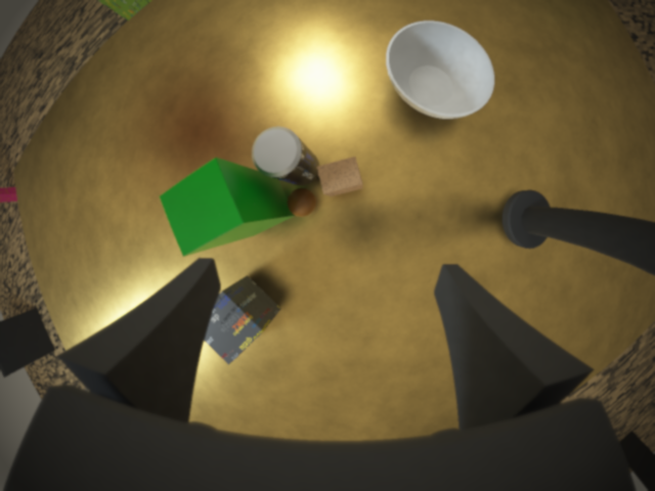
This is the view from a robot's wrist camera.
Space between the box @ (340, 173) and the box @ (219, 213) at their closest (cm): 6
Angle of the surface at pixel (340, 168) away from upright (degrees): 90
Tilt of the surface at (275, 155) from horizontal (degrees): 0
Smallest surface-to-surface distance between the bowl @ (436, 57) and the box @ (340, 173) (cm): 10
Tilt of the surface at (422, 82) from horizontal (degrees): 0
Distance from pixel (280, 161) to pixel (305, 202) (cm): 10
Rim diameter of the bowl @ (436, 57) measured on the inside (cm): 14
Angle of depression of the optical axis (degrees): 80
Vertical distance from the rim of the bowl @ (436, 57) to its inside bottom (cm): 7
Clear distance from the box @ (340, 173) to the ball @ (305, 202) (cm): 2
